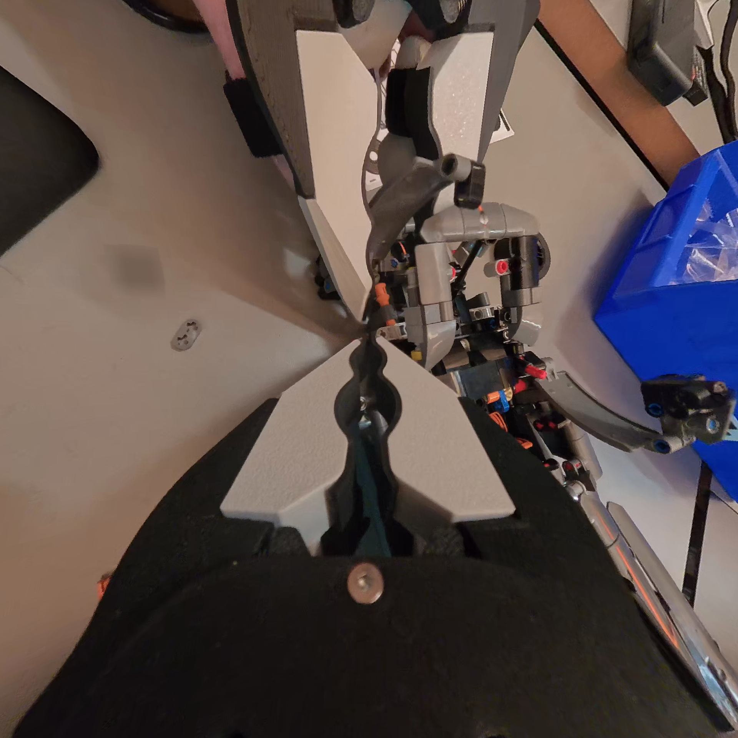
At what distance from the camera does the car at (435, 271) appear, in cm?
about 12.7 centimetres
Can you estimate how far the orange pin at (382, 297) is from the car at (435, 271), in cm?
about 3.2 centimetres
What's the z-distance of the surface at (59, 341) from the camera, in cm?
about 13.1 centimetres
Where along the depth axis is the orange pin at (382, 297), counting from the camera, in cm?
about 15.2 centimetres
